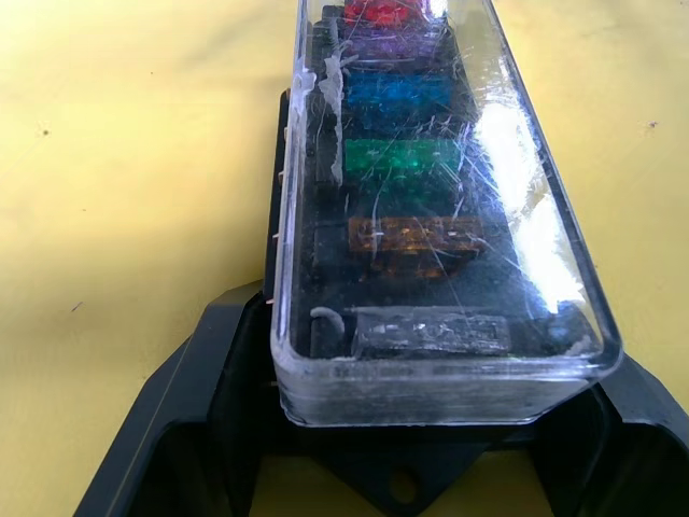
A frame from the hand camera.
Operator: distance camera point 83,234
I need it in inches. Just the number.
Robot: 4.1
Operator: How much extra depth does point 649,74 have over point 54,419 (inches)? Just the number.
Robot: 2.3
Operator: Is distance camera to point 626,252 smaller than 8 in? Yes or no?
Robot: yes
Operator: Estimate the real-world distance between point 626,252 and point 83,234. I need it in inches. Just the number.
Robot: 5.2
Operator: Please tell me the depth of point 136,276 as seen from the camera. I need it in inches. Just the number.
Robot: 3.8
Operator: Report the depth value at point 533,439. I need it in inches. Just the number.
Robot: 2.8
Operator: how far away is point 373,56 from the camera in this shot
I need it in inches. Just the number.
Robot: 3.5
